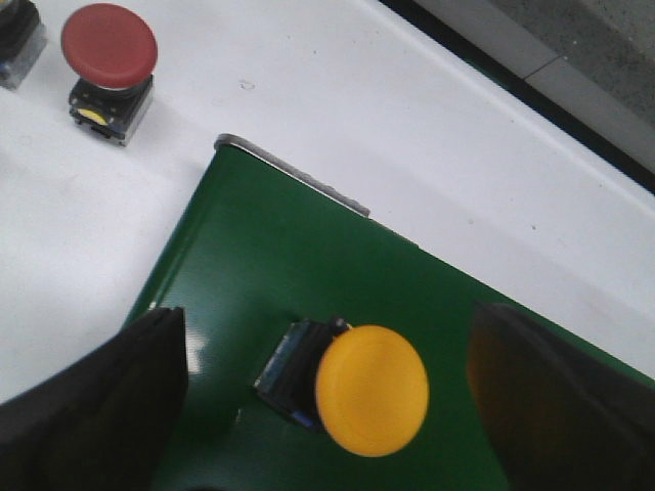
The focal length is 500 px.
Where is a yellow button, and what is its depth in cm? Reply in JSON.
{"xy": [372, 377], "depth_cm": 13.2}
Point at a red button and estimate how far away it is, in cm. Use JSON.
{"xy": [107, 41], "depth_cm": 21.4}
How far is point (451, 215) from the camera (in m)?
0.353
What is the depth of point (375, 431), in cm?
12.8
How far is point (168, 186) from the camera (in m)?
0.284
